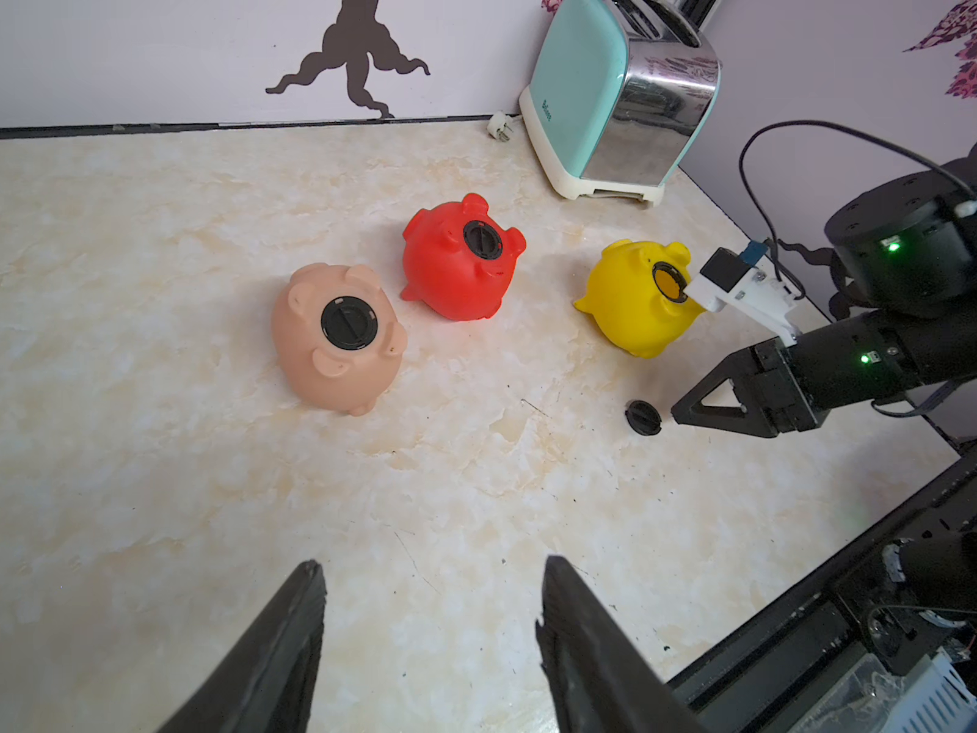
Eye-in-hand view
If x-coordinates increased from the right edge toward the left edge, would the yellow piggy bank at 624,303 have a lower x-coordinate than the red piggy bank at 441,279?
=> yes
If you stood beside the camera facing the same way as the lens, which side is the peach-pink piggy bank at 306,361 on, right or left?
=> left
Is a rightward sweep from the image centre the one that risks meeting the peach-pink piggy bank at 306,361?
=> no
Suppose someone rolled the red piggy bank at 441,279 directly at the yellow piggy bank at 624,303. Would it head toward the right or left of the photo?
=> right
